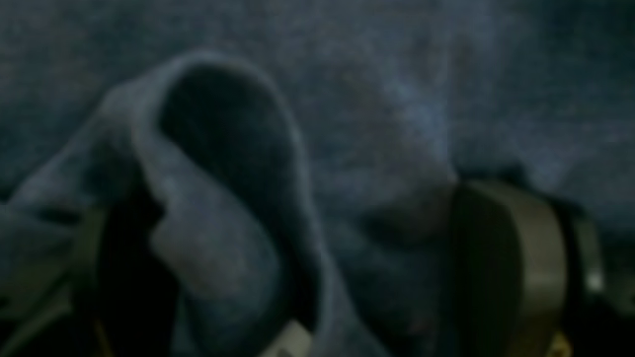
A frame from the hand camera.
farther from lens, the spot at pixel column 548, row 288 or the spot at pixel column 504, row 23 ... spot at pixel column 504, row 23
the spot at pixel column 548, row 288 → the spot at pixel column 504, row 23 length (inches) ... 2.2
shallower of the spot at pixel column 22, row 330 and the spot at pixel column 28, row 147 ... spot at pixel column 22, row 330
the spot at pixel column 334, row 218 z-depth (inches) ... 4.1
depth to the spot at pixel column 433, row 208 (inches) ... 4.0
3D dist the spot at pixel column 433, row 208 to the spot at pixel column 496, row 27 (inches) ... 1.4
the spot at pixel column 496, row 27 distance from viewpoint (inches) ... 4.1
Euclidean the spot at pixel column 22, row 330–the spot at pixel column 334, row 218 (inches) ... 2.2
